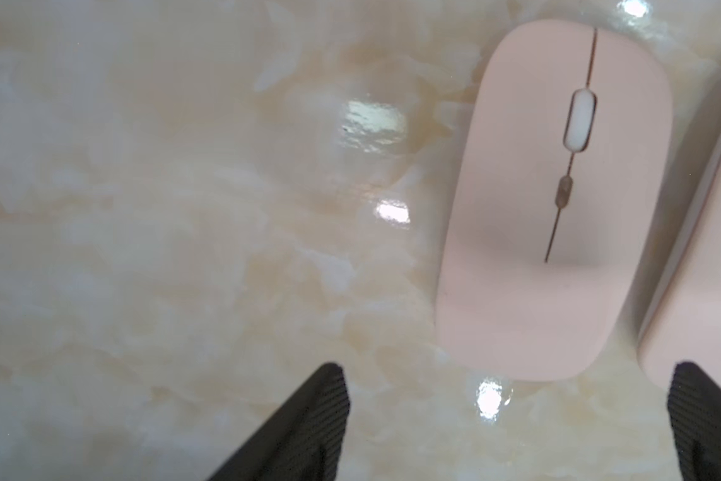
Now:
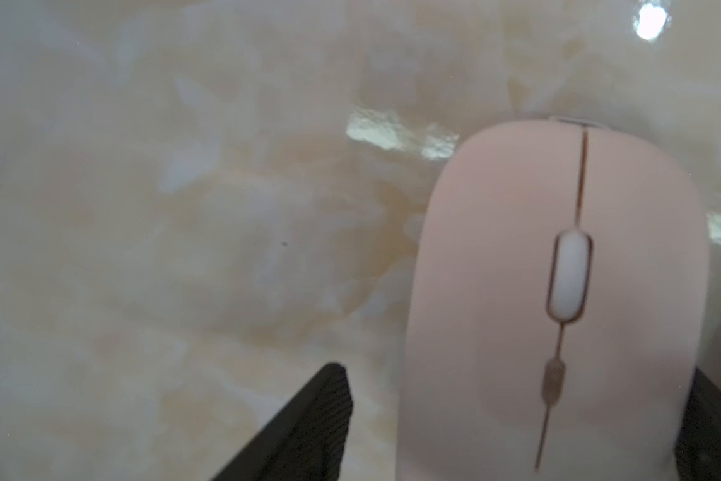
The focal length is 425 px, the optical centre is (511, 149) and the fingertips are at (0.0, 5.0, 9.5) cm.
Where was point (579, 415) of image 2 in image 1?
[581, 213]
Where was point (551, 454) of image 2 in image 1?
[559, 242]
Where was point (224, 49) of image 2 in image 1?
out of view
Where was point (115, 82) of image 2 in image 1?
[221, 7]
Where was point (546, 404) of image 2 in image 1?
[558, 208]
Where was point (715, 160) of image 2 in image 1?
[656, 53]
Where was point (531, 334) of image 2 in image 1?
[550, 161]
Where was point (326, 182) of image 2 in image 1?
[377, 79]
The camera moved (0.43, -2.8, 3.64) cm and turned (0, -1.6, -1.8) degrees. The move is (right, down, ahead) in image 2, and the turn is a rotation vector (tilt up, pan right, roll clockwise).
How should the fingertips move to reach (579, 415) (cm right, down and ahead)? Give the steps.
Same point in image 1: (581, 213)
Lens distortion: small
Without the rotation = (581, 213) rotated by (0, 1.6, 1.8) degrees = (591, 216)
Disparity in y = 216 - 415 = -199 px
Pixels from centre = 216 - 149 = 67 px
Depth = (focal length * move down - pixels from centre * move ahead) / disparity = (425 * (-2.8) - 67 * 3.64) / (-199) = (-1190 - 243.88) / (-199) = -1433.88 / (-199) = 7.2 cm
Right of the camera ≈ 1.1 cm
Down from the camera ≈ 4.2 cm
Offset = (right, down, depth) - fingertips = (1.1, 4.2, 7.2) - (0.0, 5.0, 9.5) = (1.1, -0.8, -2.3) cm
Is that point where the fingertips would close? maybe
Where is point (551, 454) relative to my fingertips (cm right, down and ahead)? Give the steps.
Same point in image 1: (559, 242)
Lens distortion: small
Without the rotation = (559, 242) rotated by (0, 1.6, 1.8) degrees = (568, 244)
Disparity in y = 244 - 454 = -210 px
Pixels from centre = 244 - 149 = 95 px
Depth = (focal length * move down - pixels from centre * move ahead) / disparity = (425 * (-2.8) - 95 * 3.64) / (-210) = (-1190 - 345.8) / (-210) = -1535.8 / (-210) = 7.3 cm
Right of the camera ≈ 0.7 cm
Down from the camera ≈ 4.9 cm
Offset = (right, down, depth) - fingertips = (0.7, 4.9, 7.3) - (0.0, 5.0, 9.5) = (0.7, -0.1, -2.2) cm
Is that point where the fingertips would close? maybe
